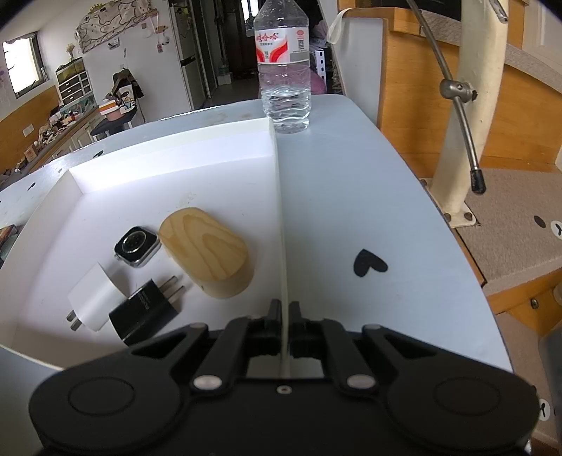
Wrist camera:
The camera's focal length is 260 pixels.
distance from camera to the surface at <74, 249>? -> 0.229 m
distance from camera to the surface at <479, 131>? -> 0.195 m
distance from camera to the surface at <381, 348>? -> 0.068 m
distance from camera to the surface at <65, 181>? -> 0.270 m
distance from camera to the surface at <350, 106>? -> 0.411 m
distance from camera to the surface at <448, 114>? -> 0.328 m
